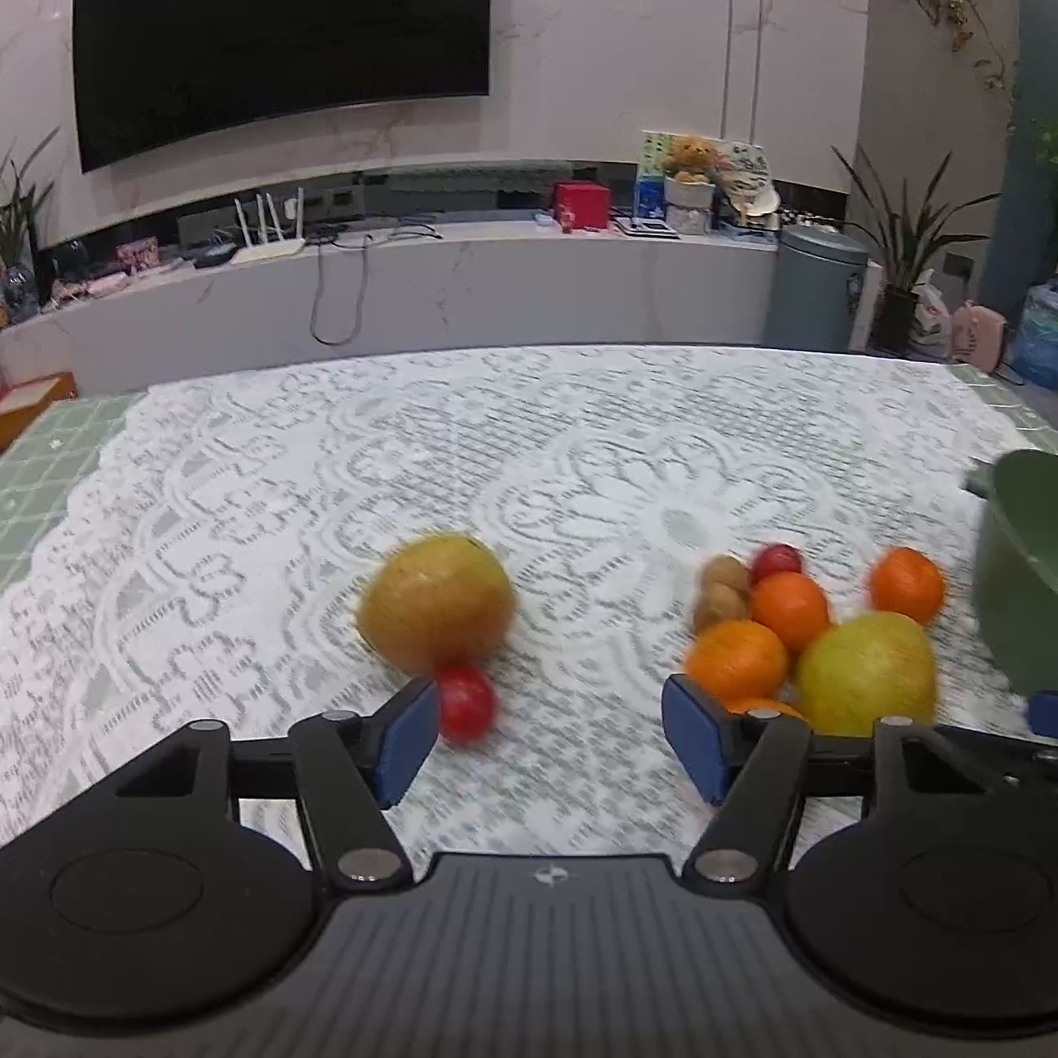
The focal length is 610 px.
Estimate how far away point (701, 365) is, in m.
0.55
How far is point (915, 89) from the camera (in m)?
1.34
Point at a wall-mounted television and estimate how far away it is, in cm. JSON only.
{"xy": [345, 45], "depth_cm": 111.2}
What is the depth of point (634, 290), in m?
1.53
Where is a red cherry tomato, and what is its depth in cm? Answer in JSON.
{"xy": [467, 699], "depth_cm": 23.4}
